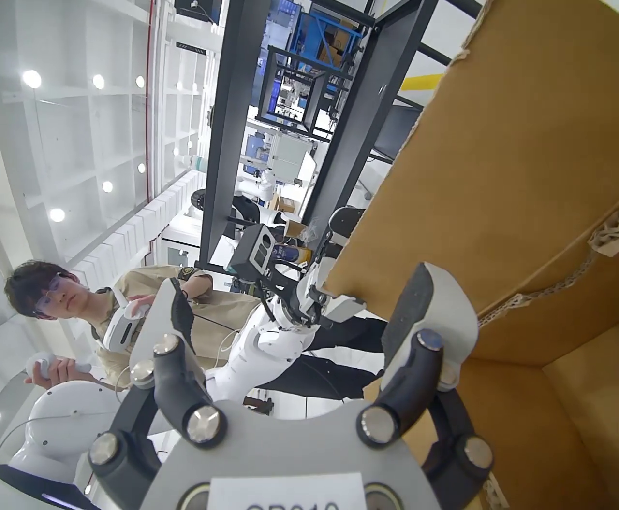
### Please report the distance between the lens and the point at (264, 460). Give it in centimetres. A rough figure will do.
5cm

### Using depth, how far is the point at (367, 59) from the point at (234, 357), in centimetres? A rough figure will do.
80cm

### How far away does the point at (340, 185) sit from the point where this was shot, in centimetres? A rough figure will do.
59cm

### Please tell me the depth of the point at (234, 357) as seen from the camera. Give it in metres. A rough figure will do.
0.43m

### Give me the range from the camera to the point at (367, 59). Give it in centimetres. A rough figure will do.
60cm

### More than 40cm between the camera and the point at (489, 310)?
no

